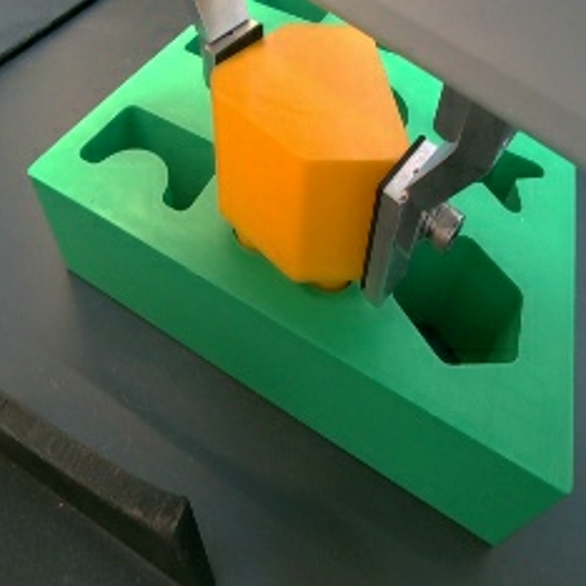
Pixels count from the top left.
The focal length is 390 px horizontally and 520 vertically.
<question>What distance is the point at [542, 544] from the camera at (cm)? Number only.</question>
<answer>16.3</answer>
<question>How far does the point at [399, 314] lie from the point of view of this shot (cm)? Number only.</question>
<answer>14.9</answer>
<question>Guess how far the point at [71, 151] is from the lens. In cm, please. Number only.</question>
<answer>17.9</answer>
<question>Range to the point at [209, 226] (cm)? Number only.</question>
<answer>16.3</answer>
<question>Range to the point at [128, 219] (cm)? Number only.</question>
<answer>16.2</answer>
